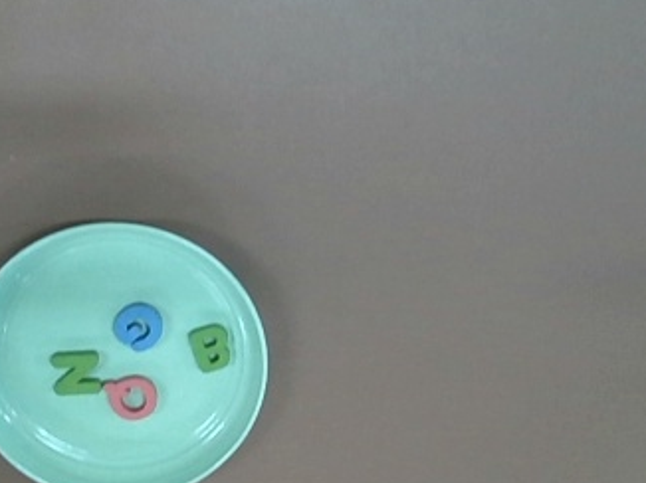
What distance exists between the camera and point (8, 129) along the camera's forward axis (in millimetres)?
465

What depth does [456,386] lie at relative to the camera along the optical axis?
560 mm

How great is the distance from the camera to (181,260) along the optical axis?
49.4cm

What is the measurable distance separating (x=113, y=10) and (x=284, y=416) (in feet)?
0.969

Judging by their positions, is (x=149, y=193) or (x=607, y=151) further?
(x=607, y=151)

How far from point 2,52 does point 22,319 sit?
0.562ft

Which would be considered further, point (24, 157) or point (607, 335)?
point (607, 335)

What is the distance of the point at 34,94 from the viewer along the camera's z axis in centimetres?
46.3

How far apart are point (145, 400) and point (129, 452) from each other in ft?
0.136

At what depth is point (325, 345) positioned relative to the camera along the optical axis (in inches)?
21.07

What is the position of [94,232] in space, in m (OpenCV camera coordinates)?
(-0.144, -0.006, 0.471)

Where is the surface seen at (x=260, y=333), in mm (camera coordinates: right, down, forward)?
(-42, 60, 498)

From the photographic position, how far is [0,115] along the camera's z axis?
1.516 feet

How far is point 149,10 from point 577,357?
1.244 ft

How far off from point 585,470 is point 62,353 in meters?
0.396

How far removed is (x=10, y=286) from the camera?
18.68 inches

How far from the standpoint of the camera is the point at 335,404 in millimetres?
547

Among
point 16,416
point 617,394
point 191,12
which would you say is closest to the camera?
point 191,12

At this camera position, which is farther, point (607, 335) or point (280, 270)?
point (607, 335)

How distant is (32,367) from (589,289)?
38.9cm

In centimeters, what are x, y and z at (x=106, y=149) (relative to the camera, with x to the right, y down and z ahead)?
(-13.8, -5.9, 47.8)

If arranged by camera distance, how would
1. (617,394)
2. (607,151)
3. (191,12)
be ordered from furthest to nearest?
(617,394)
(607,151)
(191,12)

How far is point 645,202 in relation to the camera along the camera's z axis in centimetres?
54.8
